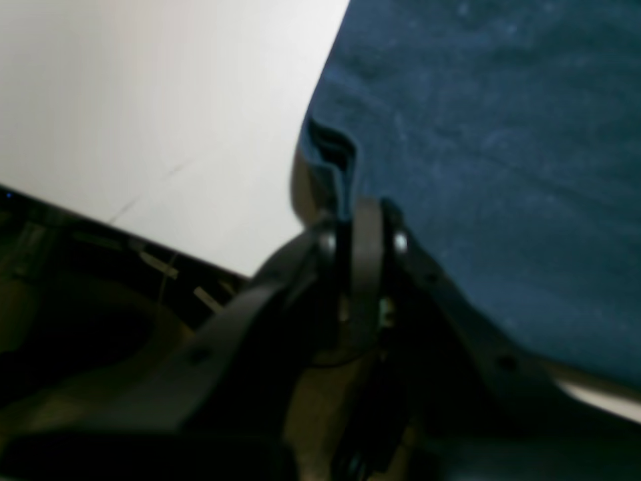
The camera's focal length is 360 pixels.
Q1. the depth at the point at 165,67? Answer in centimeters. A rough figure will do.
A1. 16 cm

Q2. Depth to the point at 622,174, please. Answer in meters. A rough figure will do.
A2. 0.16 m

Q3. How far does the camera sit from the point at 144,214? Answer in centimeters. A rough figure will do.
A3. 16 cm

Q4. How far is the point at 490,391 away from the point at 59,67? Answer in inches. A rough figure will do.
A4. 8 in

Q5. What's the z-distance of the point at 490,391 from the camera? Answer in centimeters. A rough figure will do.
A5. 5 cm

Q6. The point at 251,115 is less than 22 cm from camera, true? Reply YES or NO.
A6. YES

